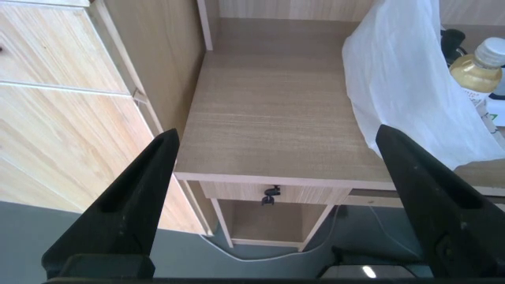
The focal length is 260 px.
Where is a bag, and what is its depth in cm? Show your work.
Location: (410, 87)
Opposite edges: (355, 117), (450, 75)
Apparent size = √((450 − 355)² + (117 − 75)²) = 104 px
Actual size ≈ 15.7 cm
Distance = focal length × actual size / apparent size = 260 × 15.7 / 104 = 39.2 cm
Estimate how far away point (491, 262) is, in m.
0.07
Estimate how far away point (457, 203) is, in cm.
8.8
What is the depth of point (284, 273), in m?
0.97
